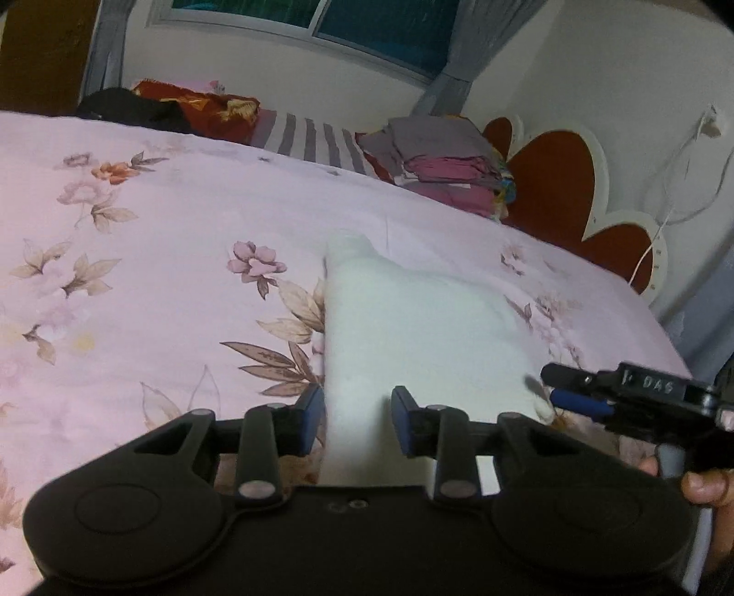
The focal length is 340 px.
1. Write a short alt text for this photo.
A gripper reaches toward a white cloth lying on a bed in a room with a curtained window.
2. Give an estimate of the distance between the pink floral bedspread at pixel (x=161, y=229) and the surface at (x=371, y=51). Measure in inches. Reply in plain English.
I get 69.5 inches.
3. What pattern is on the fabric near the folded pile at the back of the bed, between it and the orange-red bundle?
It has grey and white stripes.
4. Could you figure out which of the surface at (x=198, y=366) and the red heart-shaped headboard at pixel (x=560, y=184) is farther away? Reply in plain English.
The red heart-shaped headboard at pixel (x=560, y=184), I'd say.
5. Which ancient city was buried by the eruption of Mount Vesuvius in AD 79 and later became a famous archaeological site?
Pompeii was buried by the eruption of Mount Vesuvius in AD 79.
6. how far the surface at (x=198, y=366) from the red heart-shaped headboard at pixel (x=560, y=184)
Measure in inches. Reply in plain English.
About 59.7 inches, straight-line.
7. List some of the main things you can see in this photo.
Bed, white cloth, folded fabrics, curtains, window, gripper
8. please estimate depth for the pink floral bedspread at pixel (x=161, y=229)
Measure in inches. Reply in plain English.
Estimated at 8.3 inches.
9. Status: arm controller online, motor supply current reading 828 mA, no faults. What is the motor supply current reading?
828 mA
